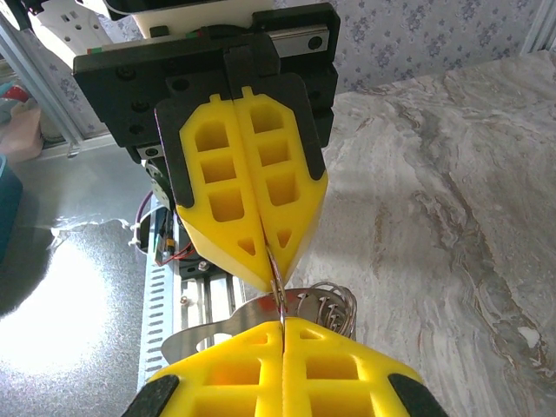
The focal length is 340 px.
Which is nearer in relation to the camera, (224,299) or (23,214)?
(224,299)

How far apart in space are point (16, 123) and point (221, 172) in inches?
32.74

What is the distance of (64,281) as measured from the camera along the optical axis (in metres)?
0.47

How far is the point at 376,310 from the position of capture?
1.287 feet

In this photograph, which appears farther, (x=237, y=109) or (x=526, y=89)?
(x=526, y=89)

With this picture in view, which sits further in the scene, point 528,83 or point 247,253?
point 528,83

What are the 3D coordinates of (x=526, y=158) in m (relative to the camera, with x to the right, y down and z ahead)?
(0.380, -0.078, 0.517)

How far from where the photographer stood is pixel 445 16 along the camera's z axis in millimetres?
681

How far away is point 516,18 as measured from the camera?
71.7cm

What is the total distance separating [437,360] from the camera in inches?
13.75

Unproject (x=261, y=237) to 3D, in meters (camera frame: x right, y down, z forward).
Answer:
(-0.006, 0.009, 0.109)

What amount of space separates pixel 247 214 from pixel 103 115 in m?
0.07

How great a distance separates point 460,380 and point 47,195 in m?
0.68

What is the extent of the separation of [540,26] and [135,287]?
94.9 cm

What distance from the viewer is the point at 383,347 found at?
36.5 centimetres

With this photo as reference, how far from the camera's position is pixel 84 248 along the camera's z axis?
506 mm

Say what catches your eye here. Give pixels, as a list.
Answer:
- keyring (336,301)

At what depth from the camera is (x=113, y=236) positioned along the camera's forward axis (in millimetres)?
517
